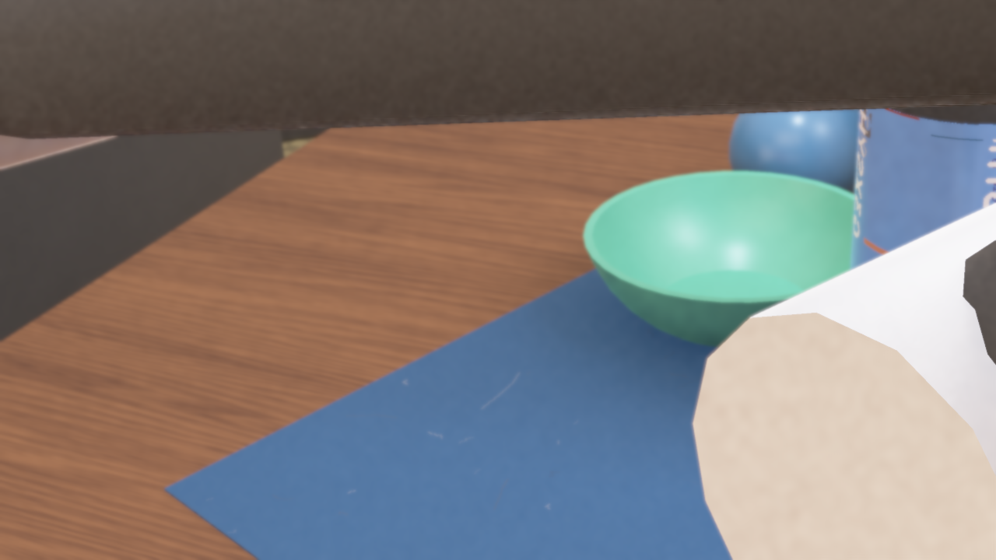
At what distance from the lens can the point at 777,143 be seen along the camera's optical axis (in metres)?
0.555

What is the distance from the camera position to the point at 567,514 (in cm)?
41.6

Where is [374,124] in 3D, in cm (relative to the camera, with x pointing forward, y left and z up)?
(24.0, 2.1, 2.6)

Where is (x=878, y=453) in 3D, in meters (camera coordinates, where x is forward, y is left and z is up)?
(0.196, -0.053, -0.024)

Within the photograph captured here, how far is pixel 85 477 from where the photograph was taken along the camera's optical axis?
0.451m

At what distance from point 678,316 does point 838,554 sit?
0.852ft

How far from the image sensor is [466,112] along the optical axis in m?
0.215

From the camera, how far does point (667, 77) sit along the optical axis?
0.599 ft

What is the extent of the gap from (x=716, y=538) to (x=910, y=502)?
0.695ft

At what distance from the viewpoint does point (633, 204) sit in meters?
0.536

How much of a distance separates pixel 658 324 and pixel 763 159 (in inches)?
4.37

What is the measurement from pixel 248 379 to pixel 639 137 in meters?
0.260

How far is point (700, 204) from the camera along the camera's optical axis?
54.7 centimetres

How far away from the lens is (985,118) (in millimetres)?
360

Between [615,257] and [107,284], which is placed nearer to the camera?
[615,257]

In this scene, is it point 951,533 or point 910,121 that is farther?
point 910,121

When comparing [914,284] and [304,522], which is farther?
[304,522]
